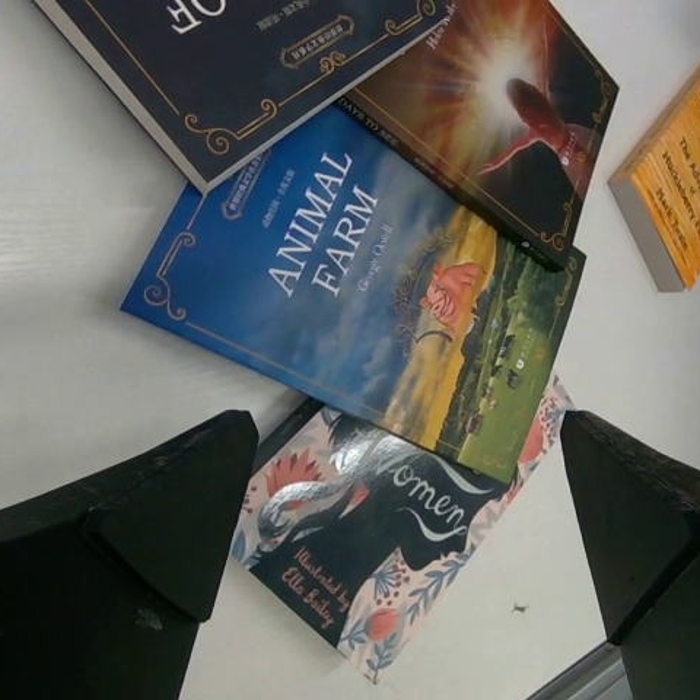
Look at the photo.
Prompt: If a fog effect that thickens with distance were added to this image, which of the blue Animal Farm book at pixel <328, 269> or the sunset book at pixel <689, 178> would look more washed out?
Response: the sunset book

Prompt: Which way should the gripper drift, right or left, to bump into the sunset book at pixel <689, 178>?
Response: right

Prompt: Suppose the image is mirrored across its vertical midline. Is the sunset book at pixel <689, 178> then left or right of centre?
Response: left

